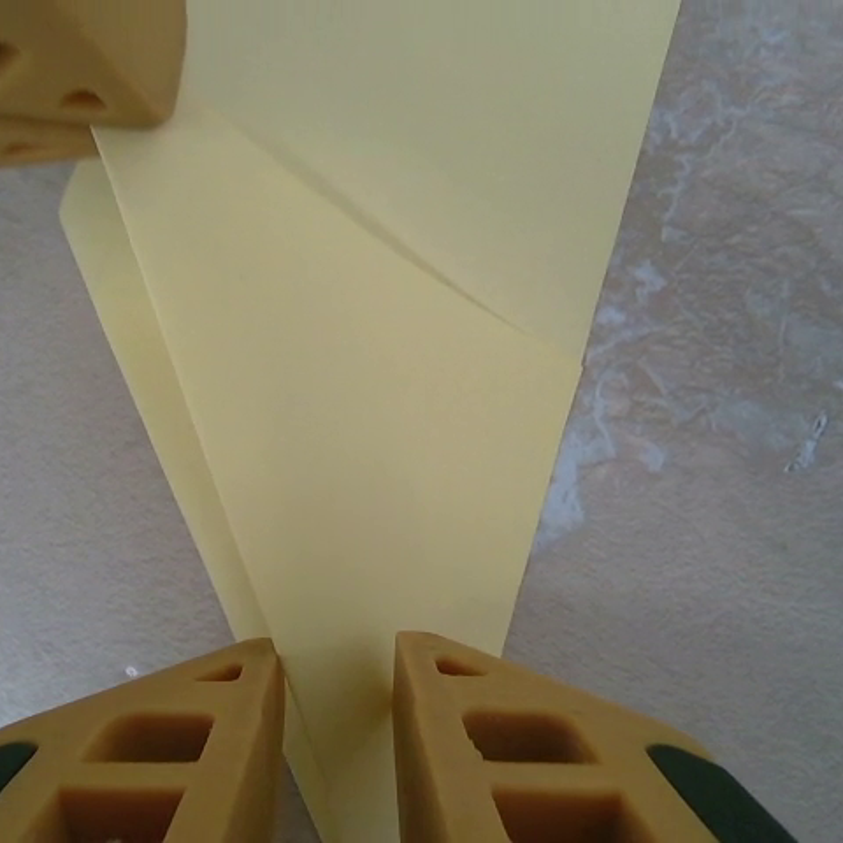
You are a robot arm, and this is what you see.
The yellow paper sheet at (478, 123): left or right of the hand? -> Right.
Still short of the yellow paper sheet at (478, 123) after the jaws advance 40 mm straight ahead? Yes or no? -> Yes.
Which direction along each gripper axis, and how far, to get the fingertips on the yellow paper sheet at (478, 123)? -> 24 mm right, 64 mm up and 67 mm forward.
